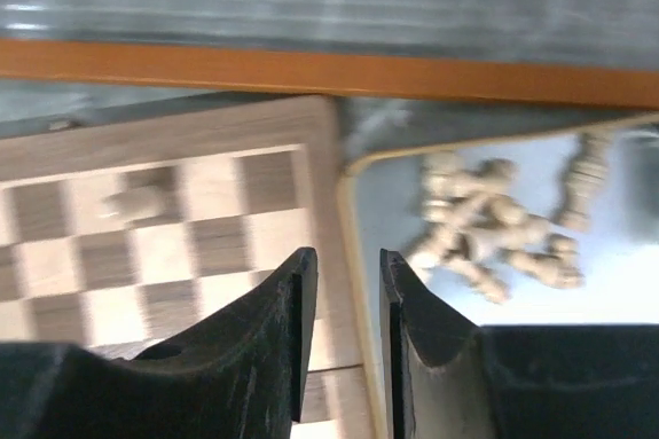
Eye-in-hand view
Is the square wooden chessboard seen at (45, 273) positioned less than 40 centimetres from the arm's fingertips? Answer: Yep
